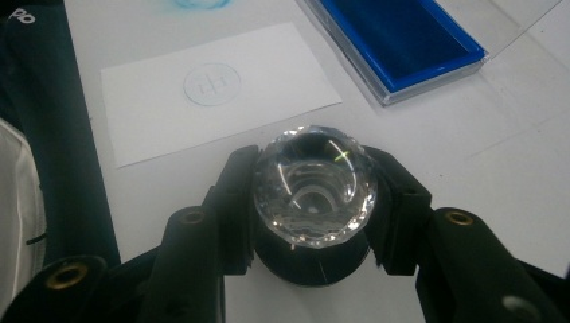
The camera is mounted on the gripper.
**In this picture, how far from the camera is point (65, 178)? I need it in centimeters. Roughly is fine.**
17 centimeters

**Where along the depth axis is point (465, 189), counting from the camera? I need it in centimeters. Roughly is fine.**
18 centimeters

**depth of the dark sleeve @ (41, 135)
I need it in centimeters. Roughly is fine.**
18 centimeters

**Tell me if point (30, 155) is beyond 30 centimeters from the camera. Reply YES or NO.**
NO

